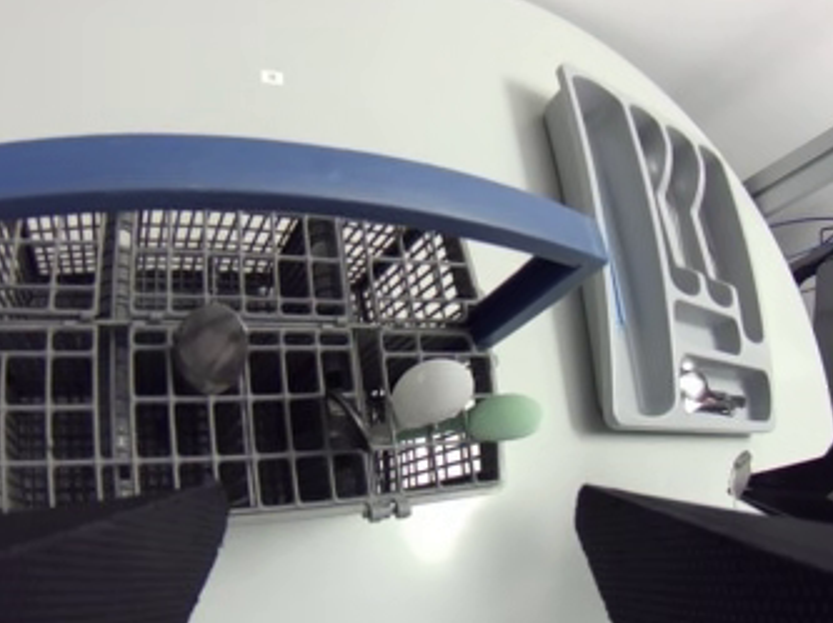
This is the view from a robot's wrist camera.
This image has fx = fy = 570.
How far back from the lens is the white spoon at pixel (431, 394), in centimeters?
about 20.9 cm
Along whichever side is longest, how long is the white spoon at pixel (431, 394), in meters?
about 0.034 m
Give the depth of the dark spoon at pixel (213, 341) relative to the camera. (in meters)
about 0.187 m
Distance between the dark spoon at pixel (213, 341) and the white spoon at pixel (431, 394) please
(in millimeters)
about 81 mm
